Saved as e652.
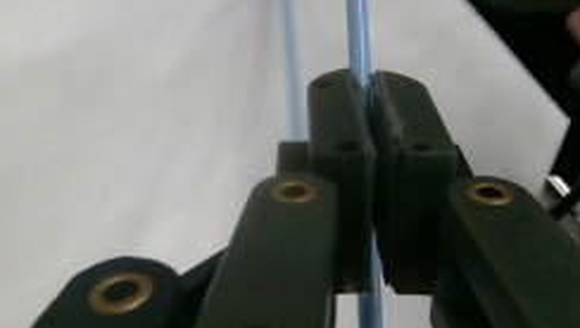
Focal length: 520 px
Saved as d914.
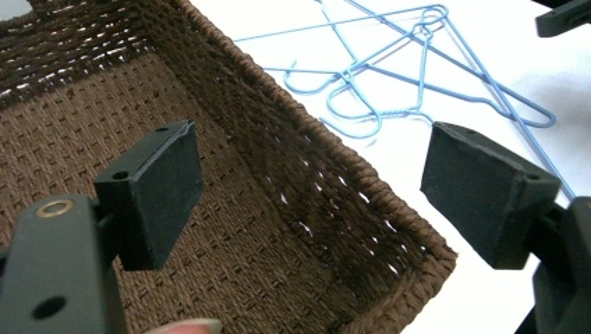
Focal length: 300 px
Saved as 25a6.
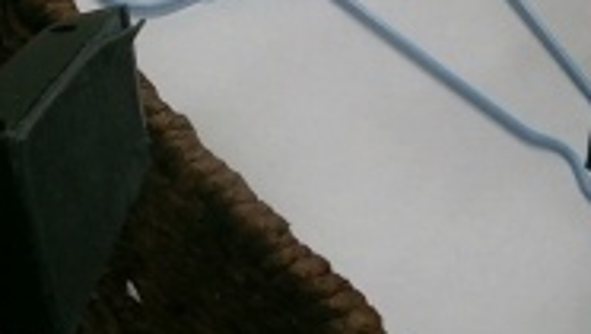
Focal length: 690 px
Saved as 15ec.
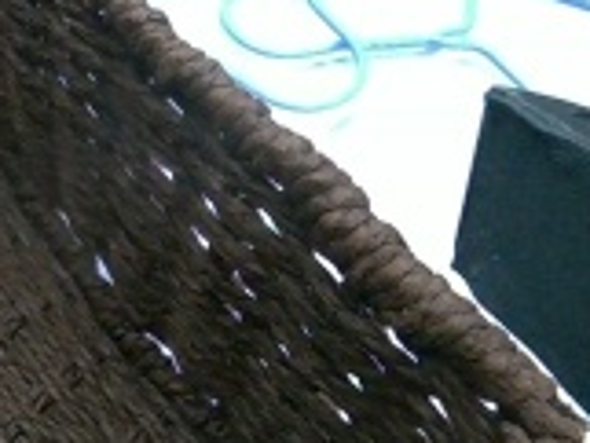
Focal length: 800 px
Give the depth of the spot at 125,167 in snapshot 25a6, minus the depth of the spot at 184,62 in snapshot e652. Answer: -5.7 in
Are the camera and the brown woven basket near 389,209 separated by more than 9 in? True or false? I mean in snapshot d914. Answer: false
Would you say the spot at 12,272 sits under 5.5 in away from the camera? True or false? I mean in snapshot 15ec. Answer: false
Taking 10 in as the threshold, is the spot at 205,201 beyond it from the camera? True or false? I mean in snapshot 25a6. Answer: false
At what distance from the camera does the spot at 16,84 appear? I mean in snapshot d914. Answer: ~11.9 in
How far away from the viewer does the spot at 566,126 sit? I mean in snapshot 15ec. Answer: ~3.8 in
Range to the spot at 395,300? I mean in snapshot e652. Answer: ~10.2 in
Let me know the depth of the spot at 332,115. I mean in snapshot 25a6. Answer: ~11.4 in
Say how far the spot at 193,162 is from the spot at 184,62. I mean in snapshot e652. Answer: ~2.1 in
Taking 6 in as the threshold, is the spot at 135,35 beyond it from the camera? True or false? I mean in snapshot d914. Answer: true
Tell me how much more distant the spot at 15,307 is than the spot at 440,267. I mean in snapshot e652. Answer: ~3.6 in
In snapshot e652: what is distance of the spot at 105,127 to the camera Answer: ~8.6 in
